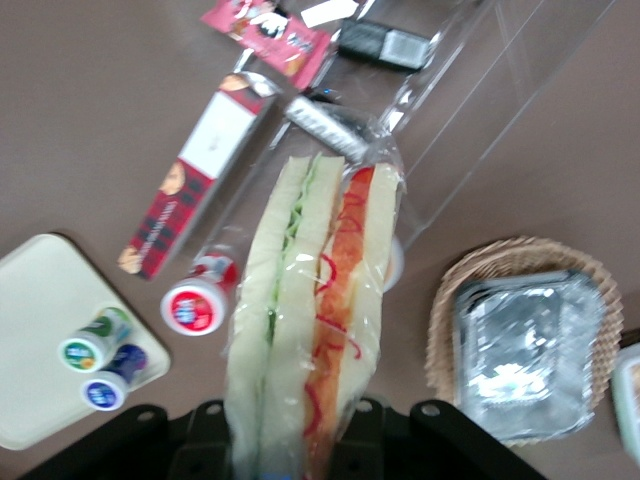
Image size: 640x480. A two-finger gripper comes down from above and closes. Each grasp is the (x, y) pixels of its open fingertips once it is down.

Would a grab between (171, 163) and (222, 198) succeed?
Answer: Yes

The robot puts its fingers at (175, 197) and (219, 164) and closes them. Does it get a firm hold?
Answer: No

